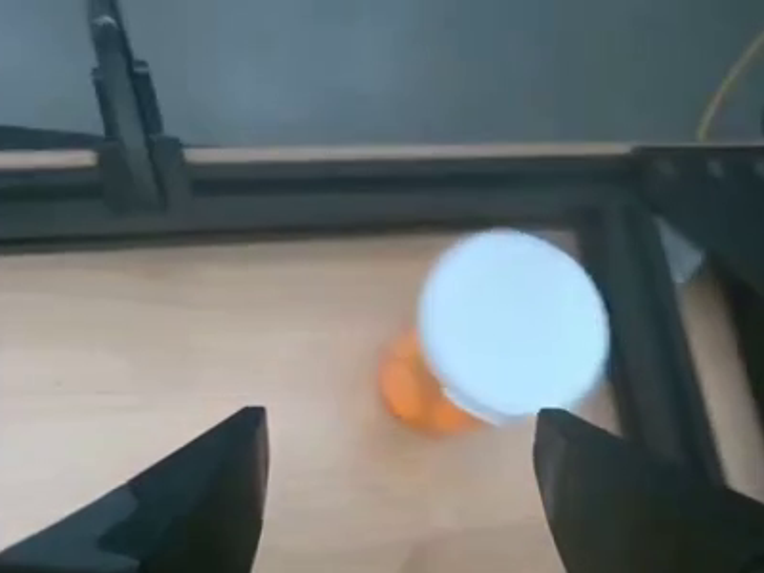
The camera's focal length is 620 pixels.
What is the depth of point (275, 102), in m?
1.21
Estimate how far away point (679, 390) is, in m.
0.20
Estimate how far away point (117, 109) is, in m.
0.18
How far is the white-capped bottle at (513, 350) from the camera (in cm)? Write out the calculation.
Real size ≈ 4.6 cm
Opposite edges: (418, 302), (591, 391)
Size in the image = √((591 - 418)² + (391 - 302)²) = 195 px
Distance = focal length × real size / size in the image = 620 × 4.6 / 195 = 14.6 cm
